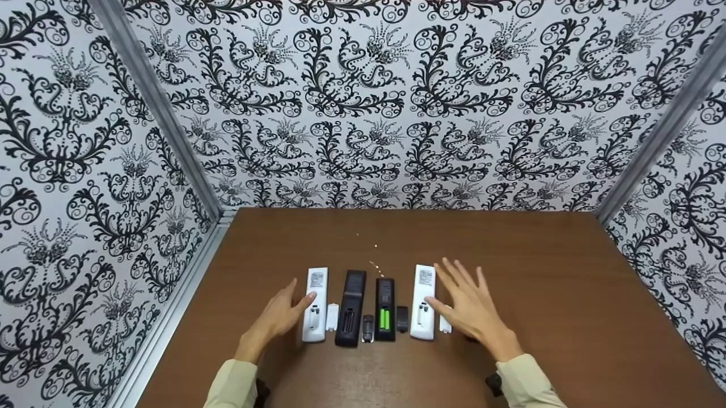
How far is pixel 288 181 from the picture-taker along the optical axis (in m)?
0.88

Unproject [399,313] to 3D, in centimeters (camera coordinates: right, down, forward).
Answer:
(8.7, 25.6, 67.9)

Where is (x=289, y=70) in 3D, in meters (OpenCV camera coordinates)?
(-0.154, -0.282, 0.639)

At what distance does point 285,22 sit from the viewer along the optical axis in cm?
57.1

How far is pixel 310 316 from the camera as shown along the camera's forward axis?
2.189 ft

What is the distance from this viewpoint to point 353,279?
737mm

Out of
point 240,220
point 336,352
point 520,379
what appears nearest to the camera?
point 520,379

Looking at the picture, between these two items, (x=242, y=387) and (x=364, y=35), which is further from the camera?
(x=364, y=35)

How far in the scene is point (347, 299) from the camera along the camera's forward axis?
0.70 metres

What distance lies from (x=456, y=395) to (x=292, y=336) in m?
0.35

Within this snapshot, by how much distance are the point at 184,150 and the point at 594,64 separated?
3.267ft

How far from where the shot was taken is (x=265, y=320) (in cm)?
53.6

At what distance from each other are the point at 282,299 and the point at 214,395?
0.18m

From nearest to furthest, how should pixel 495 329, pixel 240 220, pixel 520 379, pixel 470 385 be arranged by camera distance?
pixel 520 379, pixel 495 329, pixel 470 385, pixel 240 220

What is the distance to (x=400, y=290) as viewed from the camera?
0.72m

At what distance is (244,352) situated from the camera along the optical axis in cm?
49.3

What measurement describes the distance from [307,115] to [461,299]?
0.53 meters

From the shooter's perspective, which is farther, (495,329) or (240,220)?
(240,220)

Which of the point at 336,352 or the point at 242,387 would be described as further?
the point at 336,352

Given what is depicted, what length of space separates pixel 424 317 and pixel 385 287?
114mm

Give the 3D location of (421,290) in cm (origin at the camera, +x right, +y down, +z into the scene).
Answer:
(14.2, 21.1, 70.3)

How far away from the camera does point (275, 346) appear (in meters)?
0.64

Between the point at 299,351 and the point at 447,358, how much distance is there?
307 millimetres
